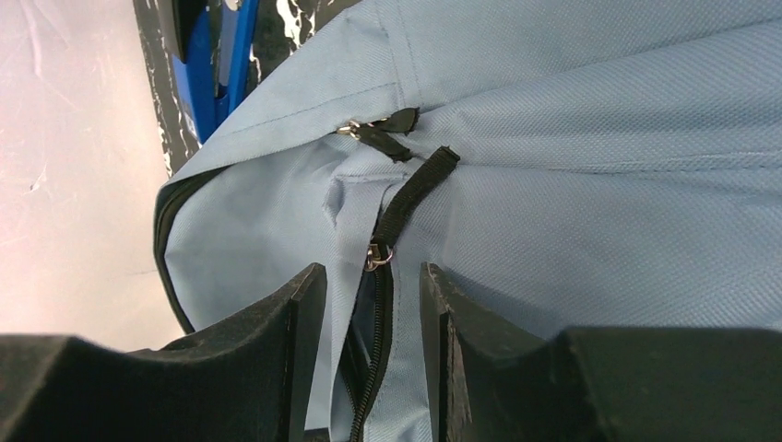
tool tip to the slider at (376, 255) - 15 mm
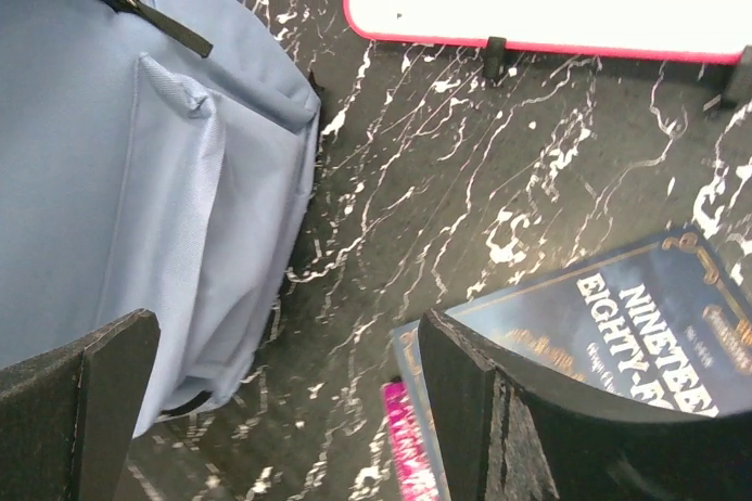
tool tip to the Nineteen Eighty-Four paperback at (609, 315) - 248 mm
